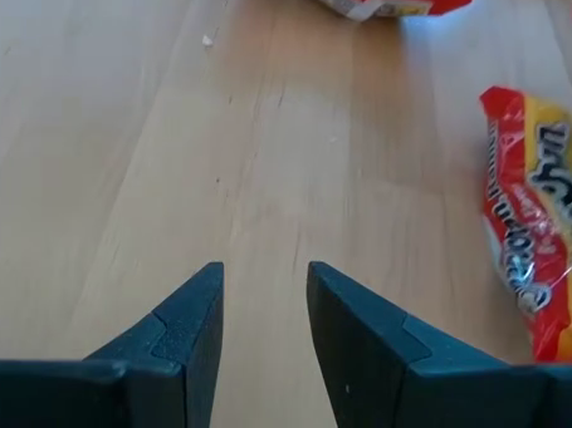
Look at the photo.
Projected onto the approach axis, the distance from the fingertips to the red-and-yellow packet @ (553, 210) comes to 5 cm.
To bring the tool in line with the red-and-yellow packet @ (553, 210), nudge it right.
